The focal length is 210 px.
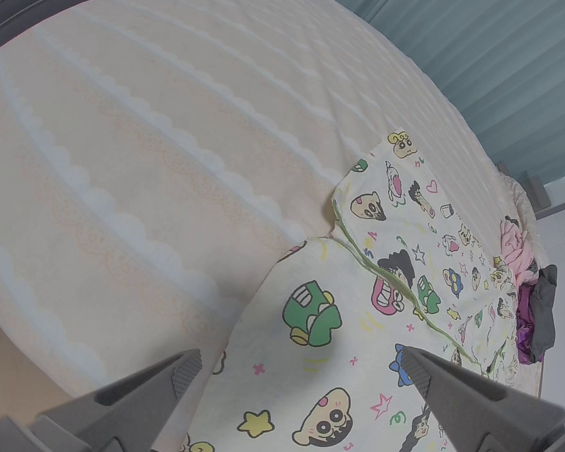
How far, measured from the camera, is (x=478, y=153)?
68.7cm

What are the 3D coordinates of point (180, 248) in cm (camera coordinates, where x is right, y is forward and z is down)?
(-6.5, 12.8, 1.3)

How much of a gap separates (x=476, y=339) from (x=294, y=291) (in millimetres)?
335

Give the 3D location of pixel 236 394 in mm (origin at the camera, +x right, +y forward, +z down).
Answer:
(-30, 103, 101)

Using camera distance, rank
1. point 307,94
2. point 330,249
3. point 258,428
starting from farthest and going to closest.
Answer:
point 307,94
point 330,249
point 258,428

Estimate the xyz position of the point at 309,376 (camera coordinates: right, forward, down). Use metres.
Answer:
(0.017, 0.121, 0.102)

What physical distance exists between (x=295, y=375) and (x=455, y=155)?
0.656 m

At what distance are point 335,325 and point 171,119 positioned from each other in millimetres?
214

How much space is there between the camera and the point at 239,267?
139mm

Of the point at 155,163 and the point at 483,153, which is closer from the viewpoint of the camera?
the point at 155,163

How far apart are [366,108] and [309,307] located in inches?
12.59

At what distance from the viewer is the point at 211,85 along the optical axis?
196mm

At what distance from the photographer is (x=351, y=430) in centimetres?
11.2

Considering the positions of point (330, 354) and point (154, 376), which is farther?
point (330, 354)

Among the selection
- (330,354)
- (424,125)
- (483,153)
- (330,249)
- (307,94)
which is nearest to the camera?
(330,354)

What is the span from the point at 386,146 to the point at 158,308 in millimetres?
320

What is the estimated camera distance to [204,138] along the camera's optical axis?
16.7 centimetres

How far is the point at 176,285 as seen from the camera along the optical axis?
11.9cm

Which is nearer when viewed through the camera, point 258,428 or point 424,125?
point 258,428

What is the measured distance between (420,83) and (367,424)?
99.6 cm

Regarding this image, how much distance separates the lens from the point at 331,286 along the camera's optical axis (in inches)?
6.06

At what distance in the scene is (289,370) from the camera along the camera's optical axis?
119mm

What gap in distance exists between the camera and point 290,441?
0.323ft
